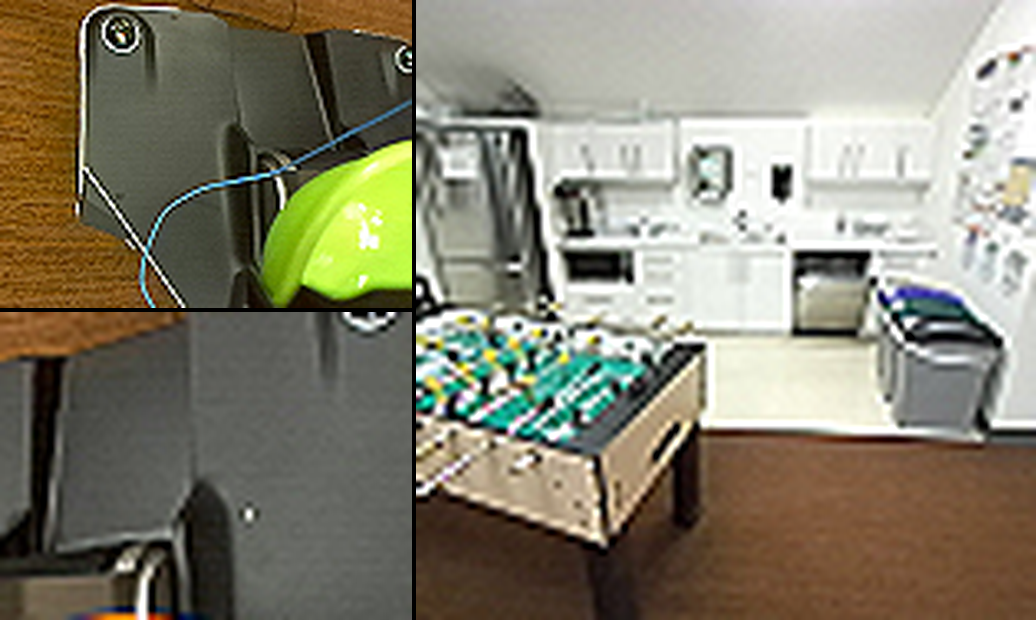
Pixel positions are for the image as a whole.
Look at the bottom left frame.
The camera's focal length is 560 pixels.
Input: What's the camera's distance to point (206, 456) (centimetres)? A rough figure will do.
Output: 50
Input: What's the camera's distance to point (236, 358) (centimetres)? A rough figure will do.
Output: 51
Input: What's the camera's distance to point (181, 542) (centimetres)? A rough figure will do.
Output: 44
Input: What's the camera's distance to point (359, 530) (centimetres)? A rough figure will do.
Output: 42
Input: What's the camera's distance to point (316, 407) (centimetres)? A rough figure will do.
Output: 46
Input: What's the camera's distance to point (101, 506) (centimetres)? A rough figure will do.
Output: 58
